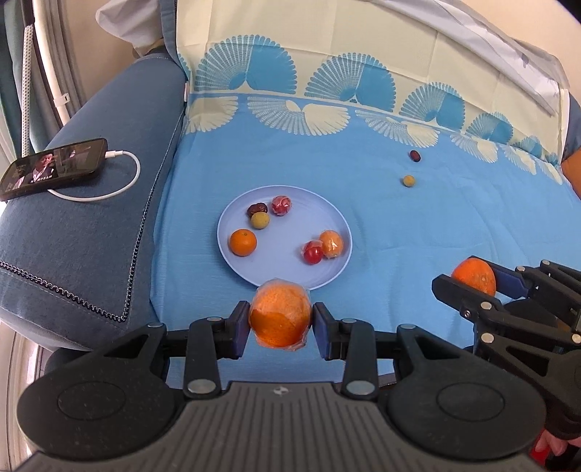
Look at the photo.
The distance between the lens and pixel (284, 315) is 12.9 cm.
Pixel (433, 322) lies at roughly 34.9 cm from the camera.
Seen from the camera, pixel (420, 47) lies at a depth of 56.4 cm.
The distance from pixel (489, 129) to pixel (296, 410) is 114.8 cm.
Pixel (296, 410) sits 5.3 cm from the camera.
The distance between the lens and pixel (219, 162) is 52.3 cm.
